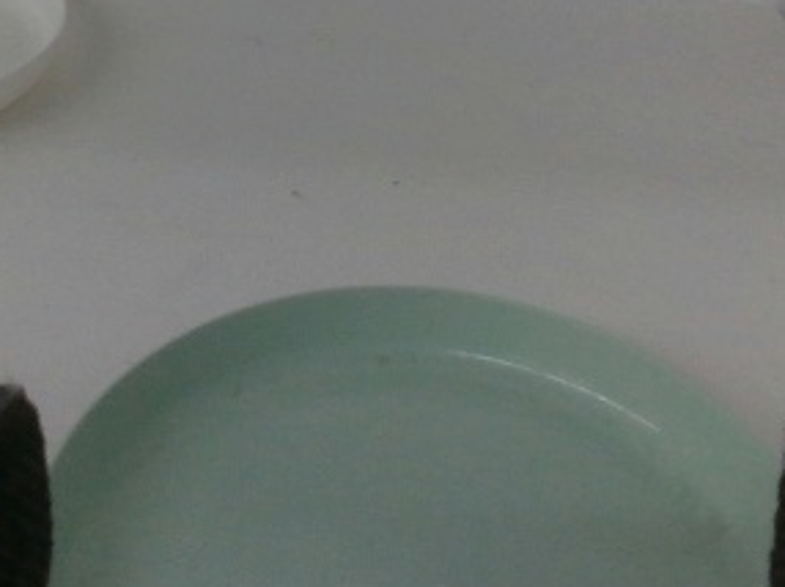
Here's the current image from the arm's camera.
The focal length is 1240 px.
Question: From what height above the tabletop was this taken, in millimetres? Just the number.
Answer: 241

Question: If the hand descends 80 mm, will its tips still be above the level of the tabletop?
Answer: Yep.

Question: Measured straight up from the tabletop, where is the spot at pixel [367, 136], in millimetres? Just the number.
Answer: 0

